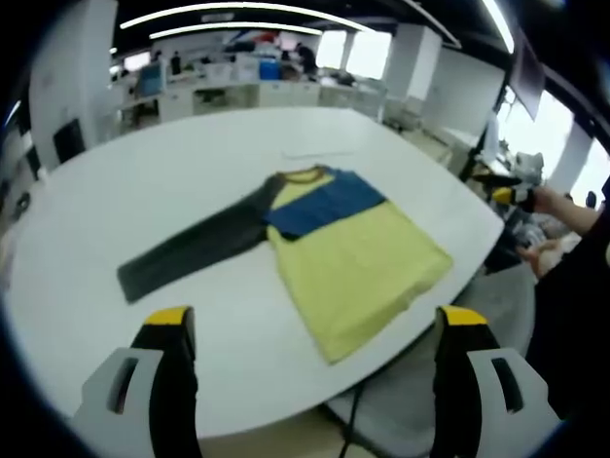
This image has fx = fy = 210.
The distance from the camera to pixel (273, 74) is 195.8 cm.
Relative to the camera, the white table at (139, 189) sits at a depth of 42.8 cm.
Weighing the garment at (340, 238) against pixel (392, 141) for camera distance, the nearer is the garment at (340, 238).
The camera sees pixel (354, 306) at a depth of 31.0 cm.
